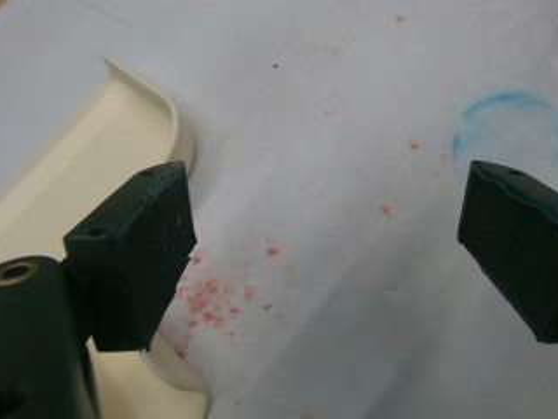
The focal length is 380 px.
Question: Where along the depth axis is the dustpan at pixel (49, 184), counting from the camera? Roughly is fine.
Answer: 21 cm

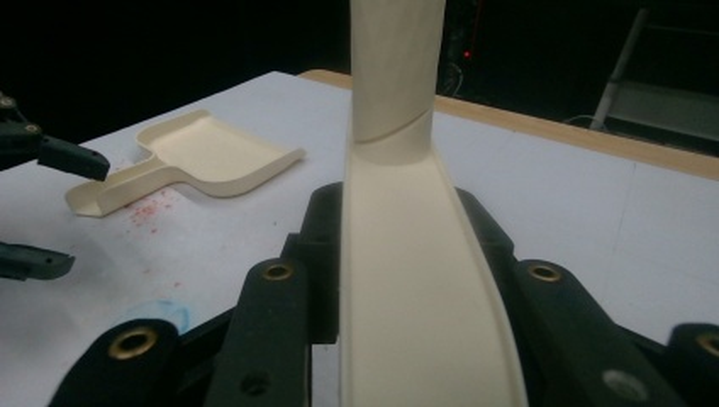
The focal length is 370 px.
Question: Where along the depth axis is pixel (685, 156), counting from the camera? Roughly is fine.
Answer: 41 cm

